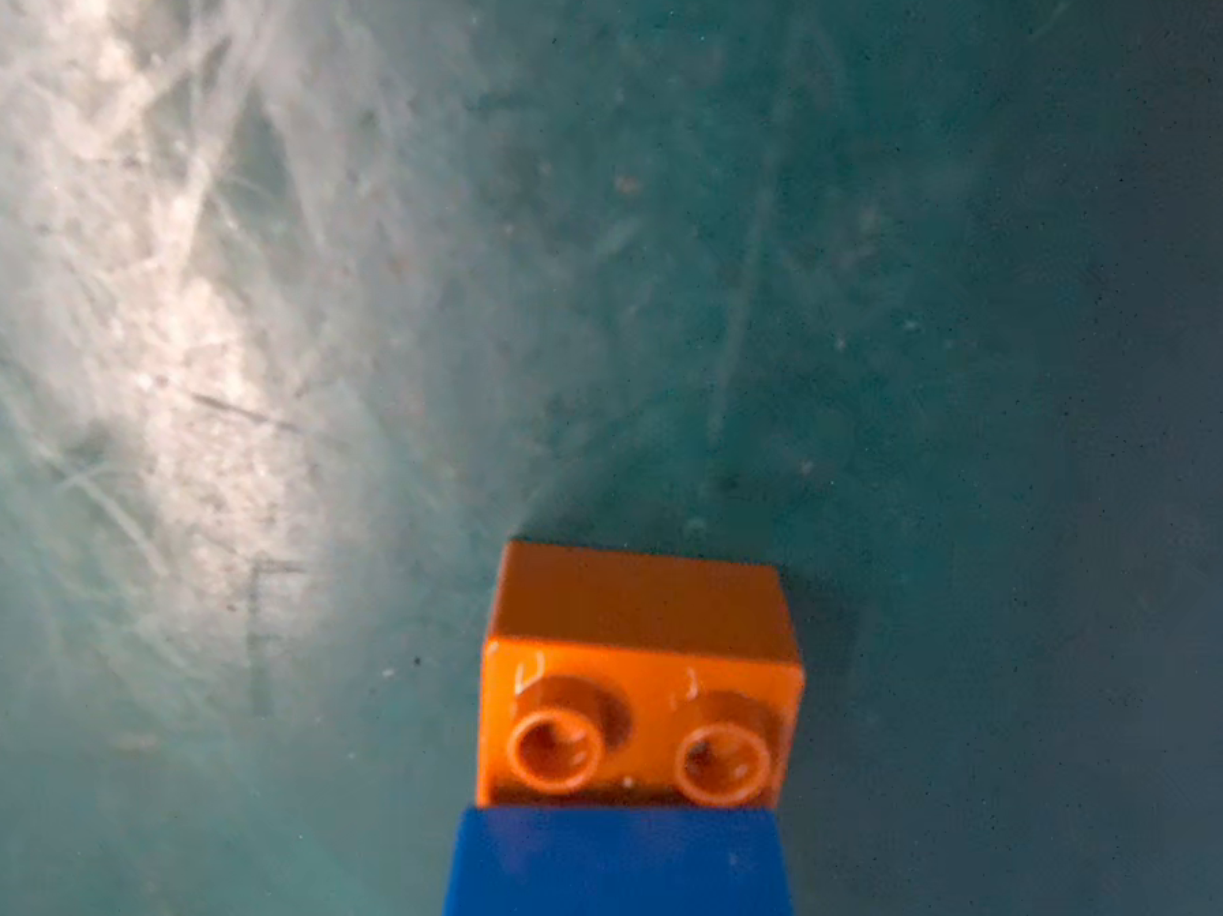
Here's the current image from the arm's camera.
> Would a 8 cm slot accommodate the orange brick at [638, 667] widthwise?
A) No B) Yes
B) Yes
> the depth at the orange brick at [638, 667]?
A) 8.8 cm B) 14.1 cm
A) 8.8 cm
